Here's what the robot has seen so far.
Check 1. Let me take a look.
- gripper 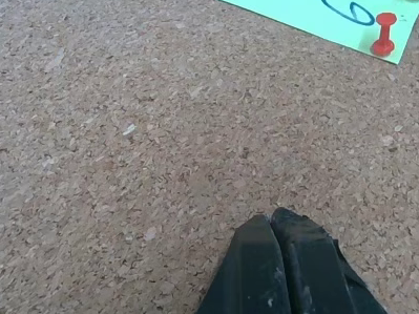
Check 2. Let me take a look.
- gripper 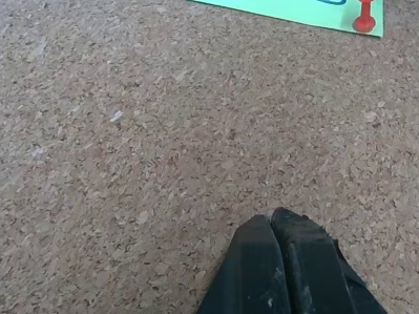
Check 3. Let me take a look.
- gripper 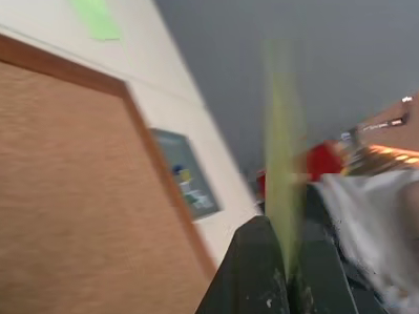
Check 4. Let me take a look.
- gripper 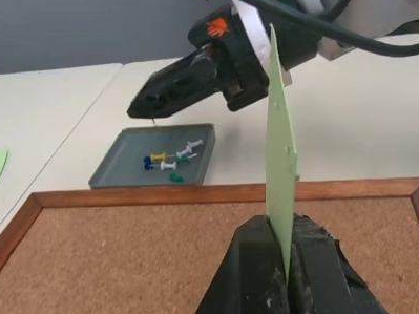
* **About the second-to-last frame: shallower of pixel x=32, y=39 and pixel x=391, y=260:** Pixel x=32, y=39.
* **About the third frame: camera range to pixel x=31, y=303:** 0.165m.
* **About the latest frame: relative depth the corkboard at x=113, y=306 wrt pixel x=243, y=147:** -0.147m.
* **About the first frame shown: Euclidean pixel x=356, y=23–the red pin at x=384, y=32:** 0.018m.
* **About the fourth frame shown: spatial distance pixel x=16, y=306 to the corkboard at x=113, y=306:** 0.074m.
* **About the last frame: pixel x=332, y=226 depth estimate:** 0.287m.
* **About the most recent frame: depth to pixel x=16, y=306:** 0.288m.
